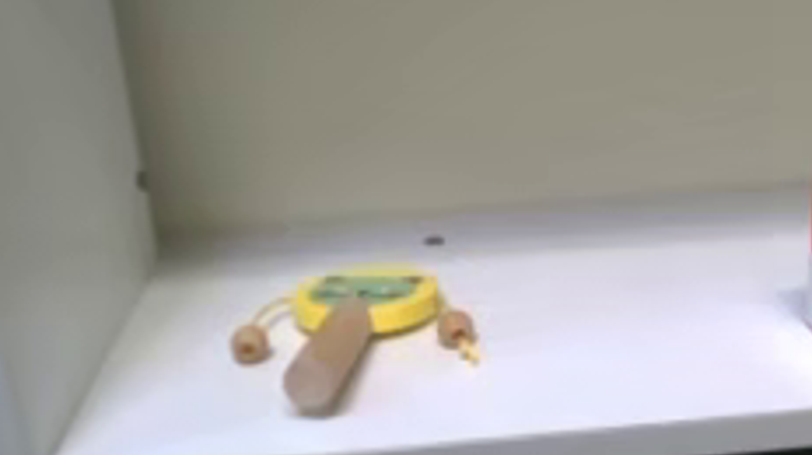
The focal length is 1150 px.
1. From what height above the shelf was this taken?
6.2 inches.
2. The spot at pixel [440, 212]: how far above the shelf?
0.0 inches.
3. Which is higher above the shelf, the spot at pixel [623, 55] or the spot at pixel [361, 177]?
The spot at pixel [623, 55].
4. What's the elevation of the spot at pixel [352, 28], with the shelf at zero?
3.1 inches.
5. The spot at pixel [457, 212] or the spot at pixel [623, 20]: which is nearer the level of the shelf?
The spot at pixel [457, 212].
